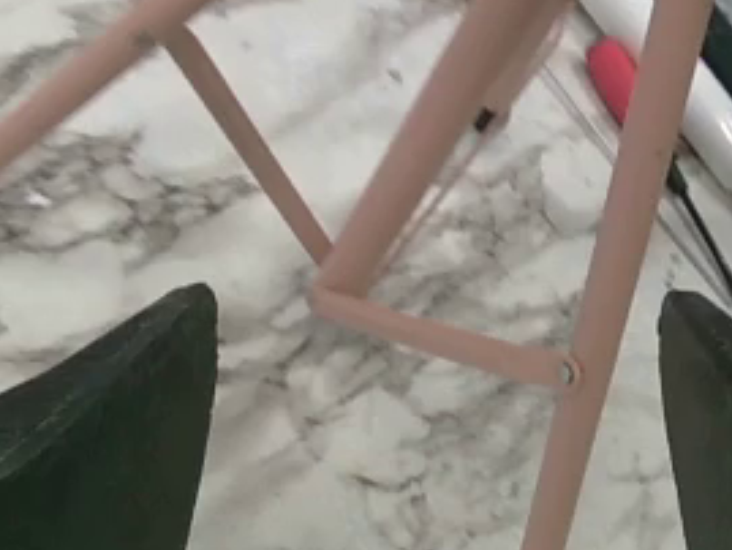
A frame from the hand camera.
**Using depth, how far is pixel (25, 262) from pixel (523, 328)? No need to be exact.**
21 cm

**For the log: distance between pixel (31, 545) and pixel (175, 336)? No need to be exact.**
4 cm

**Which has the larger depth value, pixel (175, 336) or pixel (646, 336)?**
Pixel (646, 336)

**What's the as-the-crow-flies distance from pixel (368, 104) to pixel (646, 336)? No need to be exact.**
17 cm

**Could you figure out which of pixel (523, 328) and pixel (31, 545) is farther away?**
Pixel (523, 328)

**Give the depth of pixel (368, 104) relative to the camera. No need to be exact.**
51 cm

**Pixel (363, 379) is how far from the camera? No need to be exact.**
44 cm

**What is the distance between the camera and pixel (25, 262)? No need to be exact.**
42 cm

